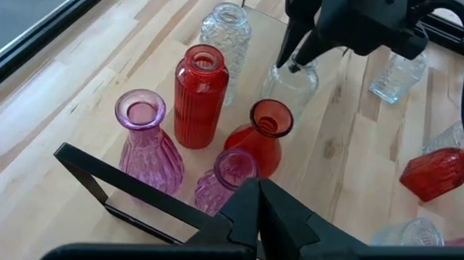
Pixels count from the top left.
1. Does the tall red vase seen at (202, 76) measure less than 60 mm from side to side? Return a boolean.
True
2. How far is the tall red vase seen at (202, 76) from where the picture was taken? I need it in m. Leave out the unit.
0.240
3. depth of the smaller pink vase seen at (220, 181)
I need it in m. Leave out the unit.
0.214
